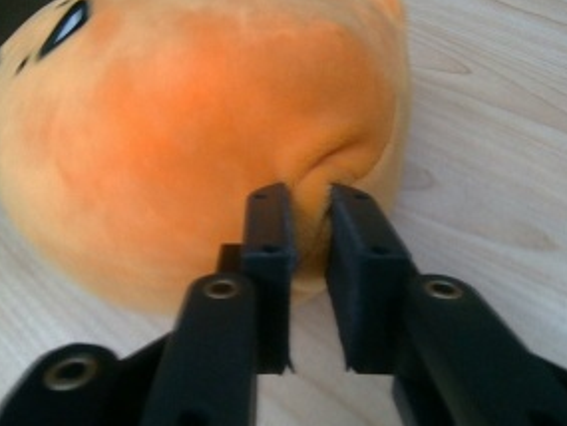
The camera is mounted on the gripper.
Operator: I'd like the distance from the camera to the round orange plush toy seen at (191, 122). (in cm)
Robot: Close to 10.7 centimeters.
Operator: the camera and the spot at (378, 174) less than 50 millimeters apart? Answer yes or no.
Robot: No.
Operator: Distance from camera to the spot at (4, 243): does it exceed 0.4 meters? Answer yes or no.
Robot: No.
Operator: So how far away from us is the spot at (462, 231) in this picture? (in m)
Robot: Roughly 0.179 meters from the viewpoint.
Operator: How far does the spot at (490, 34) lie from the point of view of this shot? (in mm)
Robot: I'd estimate 221 millimeters.
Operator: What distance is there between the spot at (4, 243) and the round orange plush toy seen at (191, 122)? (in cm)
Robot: Around 16.1 centimeters, point to point.
